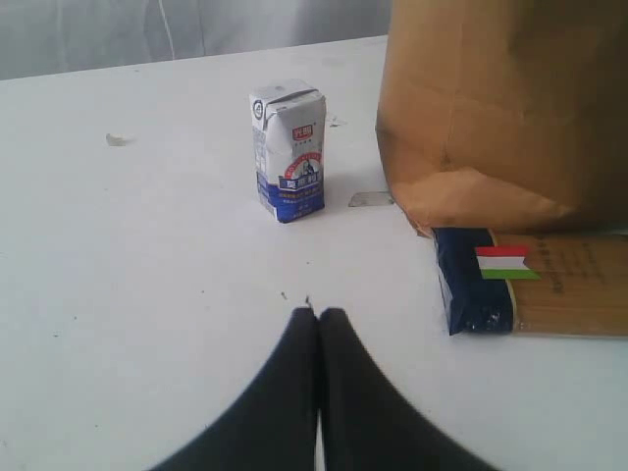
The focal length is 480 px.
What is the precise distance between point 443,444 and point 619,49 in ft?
0.89

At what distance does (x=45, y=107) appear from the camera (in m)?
0.56

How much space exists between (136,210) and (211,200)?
0.201 ft

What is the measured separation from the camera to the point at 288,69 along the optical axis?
2.150 feet

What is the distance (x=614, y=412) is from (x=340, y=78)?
1.575 ft

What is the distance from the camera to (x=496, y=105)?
29.7 centimetres

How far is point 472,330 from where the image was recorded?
29.9cm

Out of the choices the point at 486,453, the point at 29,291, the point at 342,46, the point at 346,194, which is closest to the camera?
the point at 486,453

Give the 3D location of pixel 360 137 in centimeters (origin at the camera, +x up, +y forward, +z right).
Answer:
(8.0, 50.8, 5.0)

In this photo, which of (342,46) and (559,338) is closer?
(559,338)

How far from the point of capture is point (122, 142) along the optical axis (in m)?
0.50

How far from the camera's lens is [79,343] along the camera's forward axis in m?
0.30

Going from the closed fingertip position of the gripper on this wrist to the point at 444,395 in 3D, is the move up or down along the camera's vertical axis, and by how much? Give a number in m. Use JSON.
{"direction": "down", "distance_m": 0.069}

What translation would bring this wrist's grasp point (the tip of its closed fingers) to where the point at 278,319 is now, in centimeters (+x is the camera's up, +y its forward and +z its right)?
(-3.7, 19.4, -2.4)

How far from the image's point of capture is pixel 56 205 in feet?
1.35

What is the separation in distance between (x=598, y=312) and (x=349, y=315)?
151mm

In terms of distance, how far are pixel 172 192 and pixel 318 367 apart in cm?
36.2

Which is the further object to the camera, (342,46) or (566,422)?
(342,46)

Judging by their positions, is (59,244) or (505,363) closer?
(505,363)

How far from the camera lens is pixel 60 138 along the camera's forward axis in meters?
0.50

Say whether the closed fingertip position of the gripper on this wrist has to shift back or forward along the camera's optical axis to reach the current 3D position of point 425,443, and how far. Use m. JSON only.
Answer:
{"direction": "back", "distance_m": 0.054}

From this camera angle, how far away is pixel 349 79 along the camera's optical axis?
0.63m

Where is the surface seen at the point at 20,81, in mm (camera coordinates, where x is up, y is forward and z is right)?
(166, 613, -368)

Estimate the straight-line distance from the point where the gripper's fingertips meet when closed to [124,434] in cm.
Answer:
18.5

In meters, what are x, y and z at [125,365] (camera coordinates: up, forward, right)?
(-0.089, 0.285, -0.110)

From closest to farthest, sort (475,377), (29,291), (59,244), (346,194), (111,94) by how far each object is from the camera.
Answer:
(475,377) → (29,291) → (59,244) → (346,194) → (111,94)

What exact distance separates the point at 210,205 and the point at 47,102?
29.6cm
